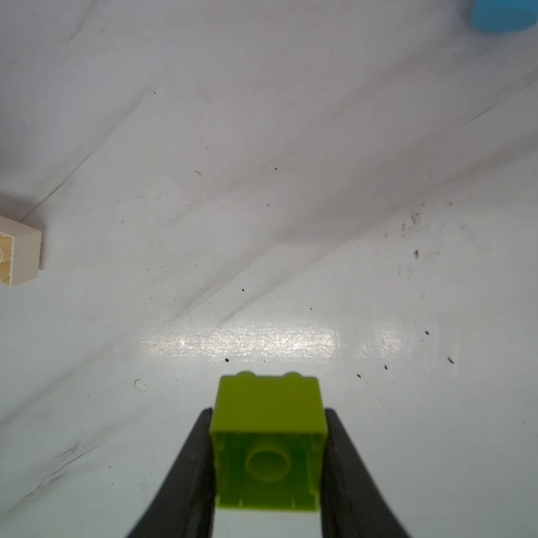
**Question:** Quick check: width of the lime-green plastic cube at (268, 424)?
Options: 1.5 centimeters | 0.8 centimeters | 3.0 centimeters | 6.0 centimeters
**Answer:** 3.0 centimeters

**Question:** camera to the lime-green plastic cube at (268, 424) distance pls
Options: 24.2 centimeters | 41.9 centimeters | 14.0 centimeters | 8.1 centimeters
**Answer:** 8.1 centimeters

